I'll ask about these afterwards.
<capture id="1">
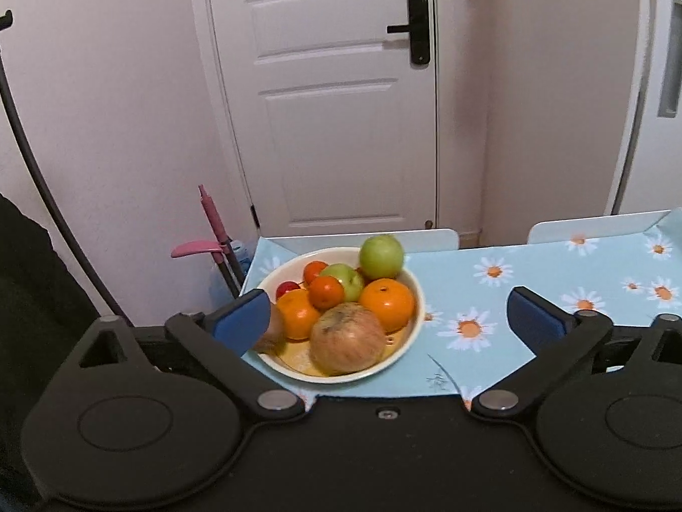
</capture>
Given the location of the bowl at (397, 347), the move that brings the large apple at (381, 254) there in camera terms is 0.7 inches right, 3.8 inches down and 1.4 inches back.
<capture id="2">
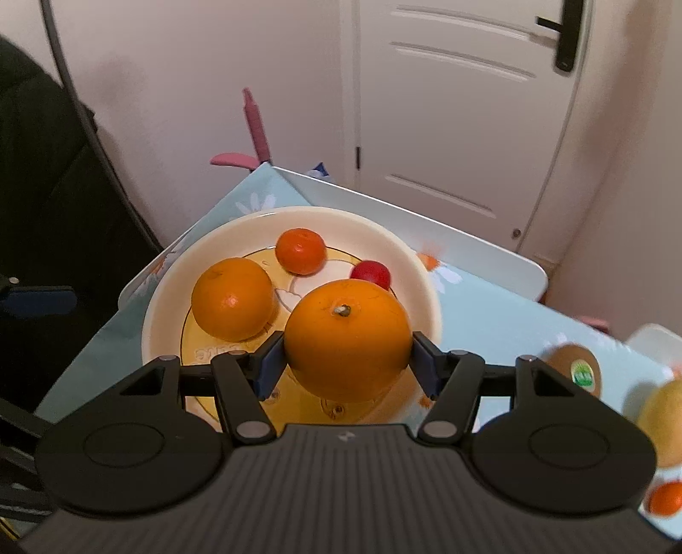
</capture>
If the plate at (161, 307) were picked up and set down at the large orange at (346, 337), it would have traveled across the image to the right.
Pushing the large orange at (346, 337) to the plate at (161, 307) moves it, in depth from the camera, farther
